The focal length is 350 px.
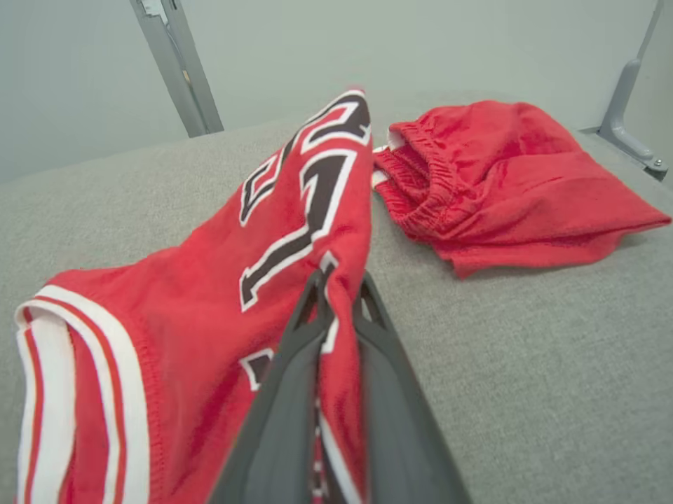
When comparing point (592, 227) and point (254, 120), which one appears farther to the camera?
point (254, 120)

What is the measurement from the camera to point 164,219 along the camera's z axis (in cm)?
28.1

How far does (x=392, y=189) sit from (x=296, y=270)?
0.171 meters

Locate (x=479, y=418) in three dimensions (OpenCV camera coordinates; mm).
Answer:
(68, 80, 165)

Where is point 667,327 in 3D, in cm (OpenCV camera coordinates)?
(18.3, 4.2, 18.9)

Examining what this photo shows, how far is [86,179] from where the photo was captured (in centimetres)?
36.1

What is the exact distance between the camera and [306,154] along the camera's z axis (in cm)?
10.2

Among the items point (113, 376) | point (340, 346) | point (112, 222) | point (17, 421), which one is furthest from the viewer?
point (112, 222)

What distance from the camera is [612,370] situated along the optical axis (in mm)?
175

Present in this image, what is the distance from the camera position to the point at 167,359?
0.442 ft

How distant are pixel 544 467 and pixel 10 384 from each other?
28.5cm

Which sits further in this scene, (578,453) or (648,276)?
(648,276)

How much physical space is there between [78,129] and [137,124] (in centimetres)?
11.1

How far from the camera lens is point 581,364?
0.583 feet

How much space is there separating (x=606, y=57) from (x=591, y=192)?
2.710 feet

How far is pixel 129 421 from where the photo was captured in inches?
5.22

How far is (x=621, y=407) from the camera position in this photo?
0.535 ft

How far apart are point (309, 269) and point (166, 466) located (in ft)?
0.318

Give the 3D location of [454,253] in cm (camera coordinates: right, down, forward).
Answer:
(7.4, 0.1, 21.6)

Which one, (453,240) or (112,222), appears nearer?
(453,240)

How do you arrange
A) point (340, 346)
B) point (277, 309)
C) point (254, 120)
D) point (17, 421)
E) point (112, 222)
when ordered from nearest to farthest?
1. point (340, 346)
2. point (277, 309)
3. point (17, 421)
4. point (112, 222)
5. point (254, 120)

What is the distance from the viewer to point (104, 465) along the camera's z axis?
12.9 cm

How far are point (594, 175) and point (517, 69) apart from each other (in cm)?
67.7
